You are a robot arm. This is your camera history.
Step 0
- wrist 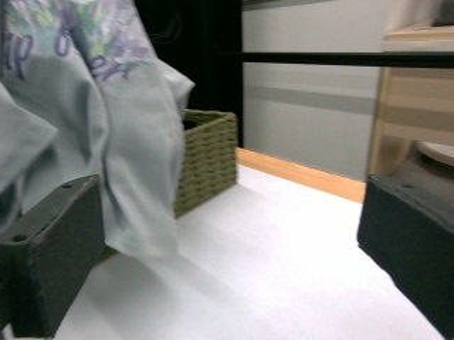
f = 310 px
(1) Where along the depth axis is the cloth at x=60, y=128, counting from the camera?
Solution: Around 23.7 cm.
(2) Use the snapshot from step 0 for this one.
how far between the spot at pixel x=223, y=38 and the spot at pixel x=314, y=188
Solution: About 120.5 cm, straight-line.
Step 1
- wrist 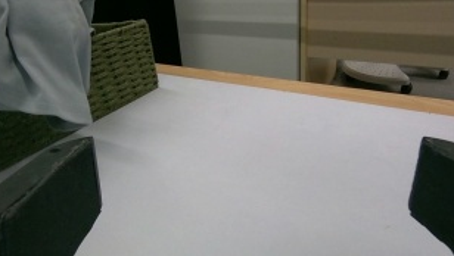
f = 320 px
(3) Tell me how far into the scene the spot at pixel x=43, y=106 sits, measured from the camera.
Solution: I'd say 30.4 cm.
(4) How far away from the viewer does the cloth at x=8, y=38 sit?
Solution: Estimated at 29.8 cm.
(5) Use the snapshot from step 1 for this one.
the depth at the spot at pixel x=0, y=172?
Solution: It's roughly 37.8 cm from the lens.
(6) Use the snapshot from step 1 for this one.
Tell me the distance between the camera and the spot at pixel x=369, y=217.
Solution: Roughly 26.4 cm from the viewpoint.
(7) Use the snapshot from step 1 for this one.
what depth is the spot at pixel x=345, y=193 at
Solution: Depth: 29.2 cm.
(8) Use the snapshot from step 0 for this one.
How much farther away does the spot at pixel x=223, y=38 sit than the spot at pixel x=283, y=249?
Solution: Around 112.0 cm, I think.
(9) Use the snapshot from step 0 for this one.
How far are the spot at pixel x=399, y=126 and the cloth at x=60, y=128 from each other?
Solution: roughly 147.4 cm
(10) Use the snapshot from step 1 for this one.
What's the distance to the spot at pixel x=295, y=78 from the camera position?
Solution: Close to 165.4 cm.
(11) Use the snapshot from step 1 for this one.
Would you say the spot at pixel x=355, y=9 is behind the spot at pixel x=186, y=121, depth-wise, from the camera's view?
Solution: yes
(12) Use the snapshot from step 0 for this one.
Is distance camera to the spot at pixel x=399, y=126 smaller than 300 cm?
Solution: yes
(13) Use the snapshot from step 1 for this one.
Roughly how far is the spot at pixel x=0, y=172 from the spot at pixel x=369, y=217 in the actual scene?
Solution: roughly 40.5 cm
